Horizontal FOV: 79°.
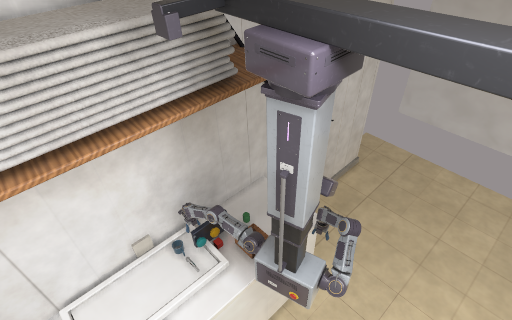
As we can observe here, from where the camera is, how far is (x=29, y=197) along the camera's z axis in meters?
1.377

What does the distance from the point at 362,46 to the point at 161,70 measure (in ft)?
2.579

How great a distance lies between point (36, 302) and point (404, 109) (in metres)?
4.920

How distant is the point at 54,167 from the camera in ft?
3.235

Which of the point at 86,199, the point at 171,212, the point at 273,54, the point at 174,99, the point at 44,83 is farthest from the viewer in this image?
the point at 171,212

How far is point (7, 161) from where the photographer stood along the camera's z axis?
934mm

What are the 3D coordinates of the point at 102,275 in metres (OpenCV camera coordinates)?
(-0.941, 0.708, 1.893)

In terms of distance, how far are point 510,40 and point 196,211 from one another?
1533 millimetres

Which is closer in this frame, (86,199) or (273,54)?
(273,54)

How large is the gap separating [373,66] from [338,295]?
8.068 ft

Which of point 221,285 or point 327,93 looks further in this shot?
point 221,285

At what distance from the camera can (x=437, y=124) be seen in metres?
4.505

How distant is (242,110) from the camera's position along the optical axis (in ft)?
6.795

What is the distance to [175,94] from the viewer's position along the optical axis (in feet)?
4.036

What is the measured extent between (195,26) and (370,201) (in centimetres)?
293.8

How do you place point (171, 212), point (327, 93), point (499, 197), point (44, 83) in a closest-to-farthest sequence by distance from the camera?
1. point (327, 93)
2. point (44, 83)
3. point (171, 212)
4. point (499, 197)

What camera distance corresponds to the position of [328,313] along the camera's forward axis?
2.560 metres

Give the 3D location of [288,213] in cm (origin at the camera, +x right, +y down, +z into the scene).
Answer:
(11.5, 19.0, 109.4)

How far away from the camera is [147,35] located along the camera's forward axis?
1.065m

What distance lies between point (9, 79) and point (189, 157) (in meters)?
1.141

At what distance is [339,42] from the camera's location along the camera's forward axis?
2.091 ft

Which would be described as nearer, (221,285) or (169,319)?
(169,319)

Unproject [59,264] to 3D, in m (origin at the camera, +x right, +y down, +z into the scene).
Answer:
(-1.048, 0.557, 1.645)
